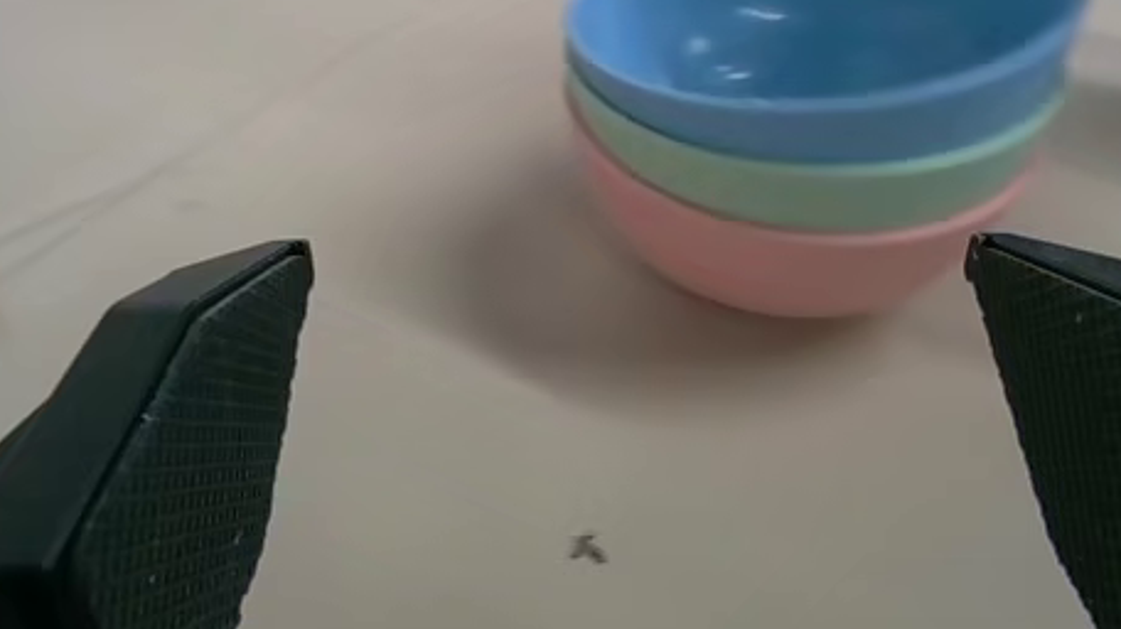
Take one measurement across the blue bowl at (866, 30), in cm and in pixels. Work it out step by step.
Real size: about 12.8 cm
Opposite edges: (566, 30), (1075, 30)
Size in pixels = 1075 - 566 = 509 px
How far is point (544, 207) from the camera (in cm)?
33.0
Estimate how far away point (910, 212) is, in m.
0.234
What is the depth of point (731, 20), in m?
0.329
